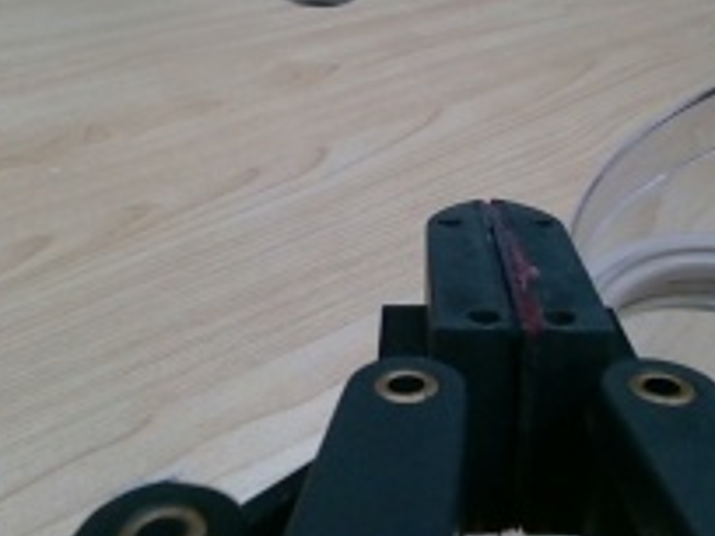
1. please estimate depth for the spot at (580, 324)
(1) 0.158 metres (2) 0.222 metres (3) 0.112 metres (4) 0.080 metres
(4) 0.080 metres
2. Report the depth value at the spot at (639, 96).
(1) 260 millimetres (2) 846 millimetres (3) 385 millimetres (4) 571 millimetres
(3) 385 millimetres
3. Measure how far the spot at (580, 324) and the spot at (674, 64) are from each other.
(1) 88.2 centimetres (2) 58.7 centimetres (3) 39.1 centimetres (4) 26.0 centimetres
(3) 39.1 centimetres
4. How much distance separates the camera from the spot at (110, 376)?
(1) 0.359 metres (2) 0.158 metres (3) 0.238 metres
(3) 0.238 metres
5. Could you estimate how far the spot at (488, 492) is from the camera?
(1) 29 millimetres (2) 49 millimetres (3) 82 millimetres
(3) 82 millimetres
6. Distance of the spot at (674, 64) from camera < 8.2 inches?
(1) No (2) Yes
(1) No
